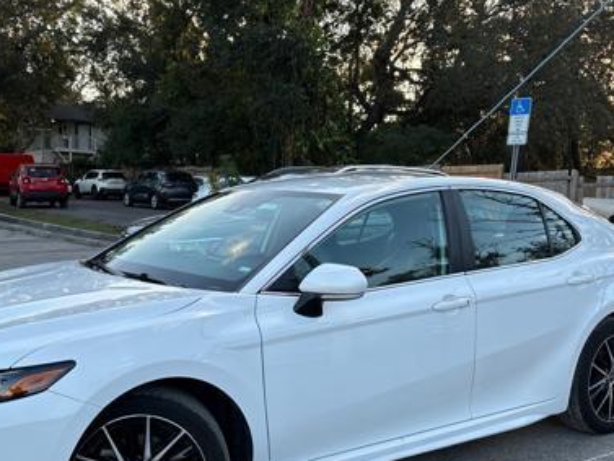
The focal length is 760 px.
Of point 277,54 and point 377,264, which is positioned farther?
point 277,54

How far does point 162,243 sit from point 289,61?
21980mm

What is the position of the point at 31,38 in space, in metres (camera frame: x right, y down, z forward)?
(-15.04, -10.49, 41.28)

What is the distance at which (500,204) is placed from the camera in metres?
4.56

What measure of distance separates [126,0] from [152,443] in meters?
41.3

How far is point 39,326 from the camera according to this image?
9.77 feet

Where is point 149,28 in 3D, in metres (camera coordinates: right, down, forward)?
(-8.33, -10.59, 40.29)

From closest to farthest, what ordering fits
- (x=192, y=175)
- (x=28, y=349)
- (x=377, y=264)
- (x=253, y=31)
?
(x=28, y=349) < (x=377, y=264) < (x=253, y=31) < (x=192, y=175)

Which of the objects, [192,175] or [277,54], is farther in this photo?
[192,175]

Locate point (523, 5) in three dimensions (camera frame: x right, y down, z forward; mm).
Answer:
(7389, -7691, 27538)

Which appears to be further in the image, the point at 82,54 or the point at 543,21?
the point at 82,54

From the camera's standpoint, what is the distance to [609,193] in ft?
68.6

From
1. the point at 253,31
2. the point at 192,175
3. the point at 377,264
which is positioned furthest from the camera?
the point at 192,175

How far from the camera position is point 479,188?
14.8 feet

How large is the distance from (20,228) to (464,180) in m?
18.8

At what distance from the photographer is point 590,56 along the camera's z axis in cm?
2784

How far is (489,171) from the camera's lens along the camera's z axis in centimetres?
2055

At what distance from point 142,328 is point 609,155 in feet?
133

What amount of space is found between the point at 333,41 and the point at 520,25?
6.60 metres

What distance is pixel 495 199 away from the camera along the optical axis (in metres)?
4.55

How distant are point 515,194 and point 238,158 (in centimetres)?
2859

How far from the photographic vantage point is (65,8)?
42.0m

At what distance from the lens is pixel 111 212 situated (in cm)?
2793
